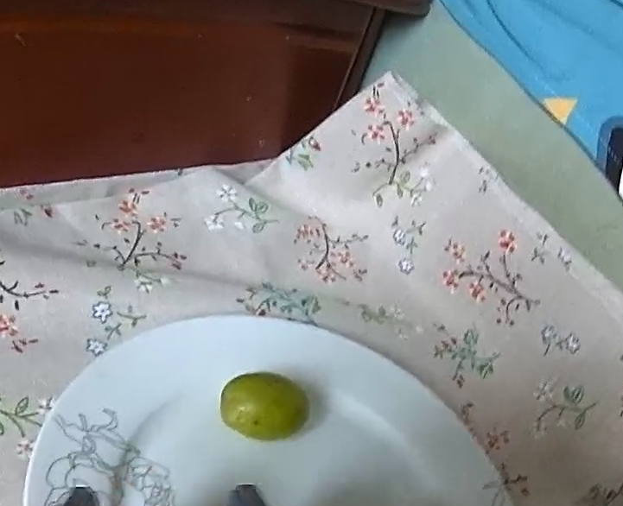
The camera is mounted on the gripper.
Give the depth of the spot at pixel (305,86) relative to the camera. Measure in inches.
15 in
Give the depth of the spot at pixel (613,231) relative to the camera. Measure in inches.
12 in
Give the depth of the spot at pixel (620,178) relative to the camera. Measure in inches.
12 in
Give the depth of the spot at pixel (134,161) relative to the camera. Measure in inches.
14 in
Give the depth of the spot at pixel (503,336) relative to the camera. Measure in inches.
14 in
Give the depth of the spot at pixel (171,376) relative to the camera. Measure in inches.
10 in
